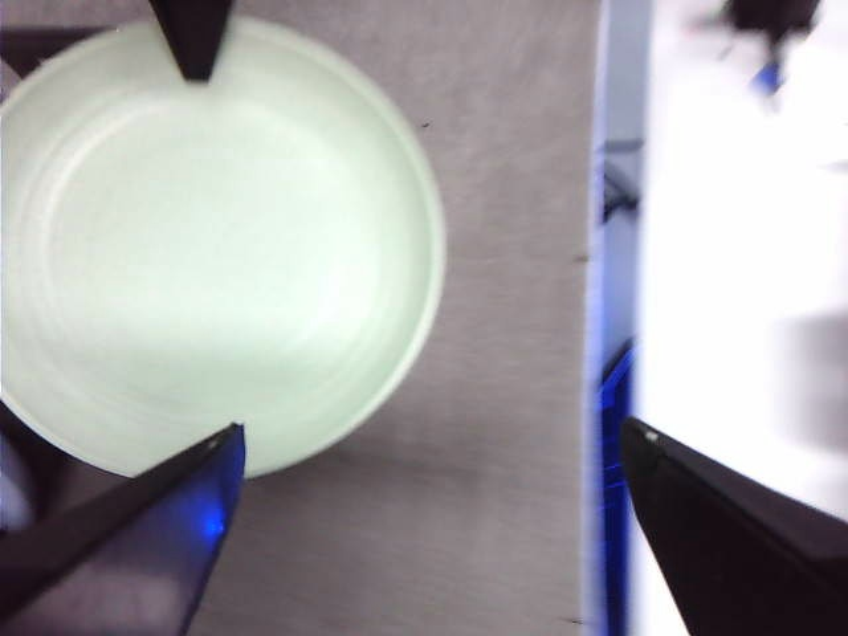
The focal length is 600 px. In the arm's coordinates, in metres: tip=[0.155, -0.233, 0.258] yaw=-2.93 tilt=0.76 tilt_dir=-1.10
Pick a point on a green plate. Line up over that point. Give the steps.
Green plate: at (211, 245)
Where the gripper would land: (535, 509)
Error right in the image ≈ -0.109 m
Error up in the image ≈ 0.095 m
Image right, in the arm's axes = (cos(yaw), sin(yaw)) = (cos(-2.93), sin(-2.93)) = (-0.978, -0.210)
Image up, in the arm's axes = (-sin(yaw), cos(yaw)) = (0.210, -0.978)
Move = error right × image right + error up × image up = -0.109 × (-0.978, -0.210) + 0.095 × (0.210, -0.978) = (0.127, -0.070) m
Goal = tip + move = (0.155, -0.233) + (0.127, -0.070) = (0.282, -0.303) m
Length of the move = √(0.127² + (-0.070)²) = 0.145 m
Lined up already (within 0.02 m)? 0.145 ≥ 0.02, so no
